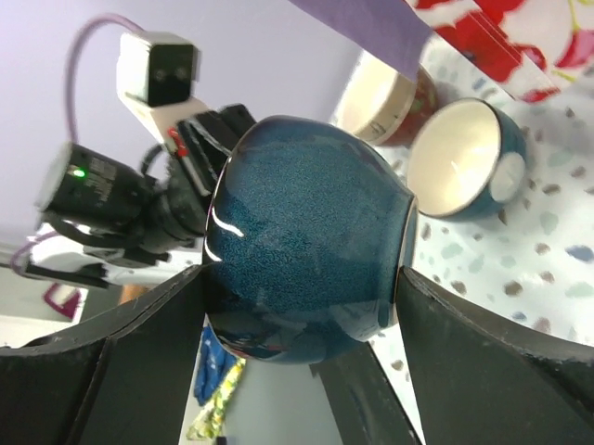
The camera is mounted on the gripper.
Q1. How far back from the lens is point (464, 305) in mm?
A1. 97

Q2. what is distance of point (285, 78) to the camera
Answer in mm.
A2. 705

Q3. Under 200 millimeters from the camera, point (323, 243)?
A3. yes

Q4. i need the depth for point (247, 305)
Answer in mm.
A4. 127

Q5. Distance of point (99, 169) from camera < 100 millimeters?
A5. no

